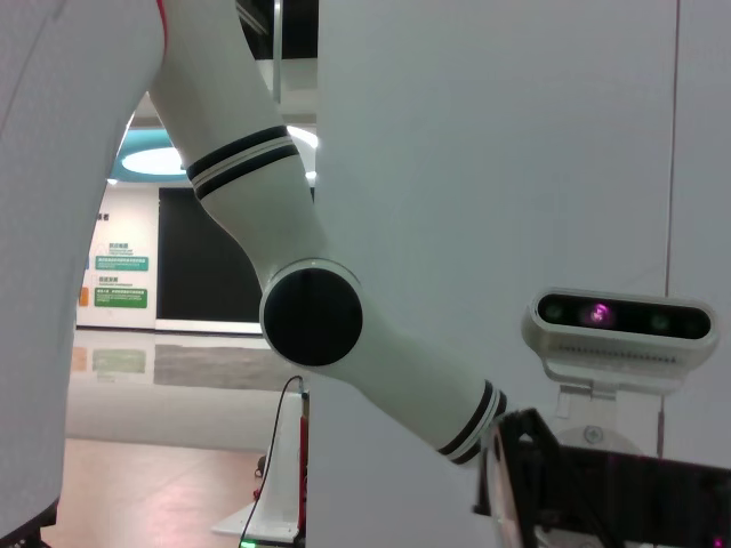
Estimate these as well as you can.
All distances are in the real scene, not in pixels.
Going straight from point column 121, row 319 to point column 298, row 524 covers 11.0 feet.
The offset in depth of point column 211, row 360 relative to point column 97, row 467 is 4.2 feet.
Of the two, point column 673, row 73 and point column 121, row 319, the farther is point column 121, row 319.
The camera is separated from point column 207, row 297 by 15.1 feet.
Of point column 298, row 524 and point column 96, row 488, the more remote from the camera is point column 96, row 488.
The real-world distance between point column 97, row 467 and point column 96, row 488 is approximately 0.7 feet.
